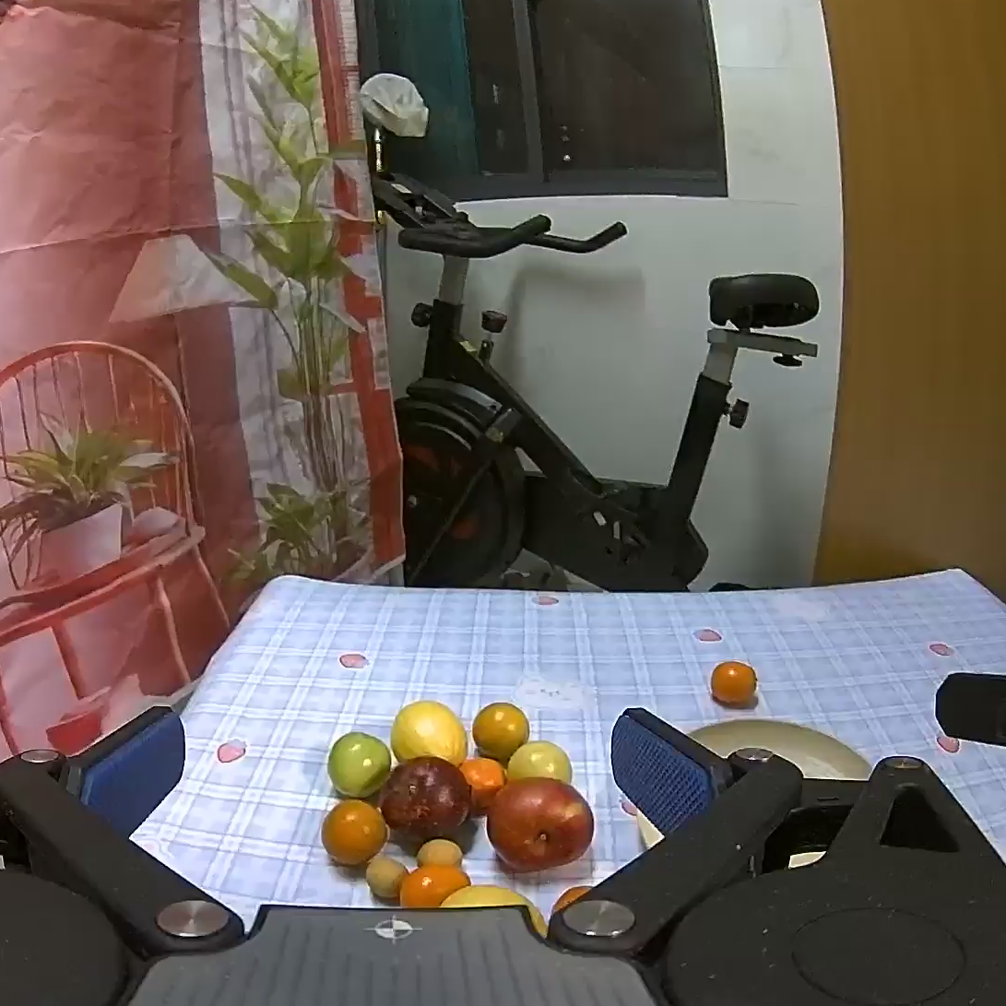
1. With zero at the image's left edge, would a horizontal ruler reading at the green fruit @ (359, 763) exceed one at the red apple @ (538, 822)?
no
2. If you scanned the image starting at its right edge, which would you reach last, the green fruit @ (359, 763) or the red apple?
the green fruit
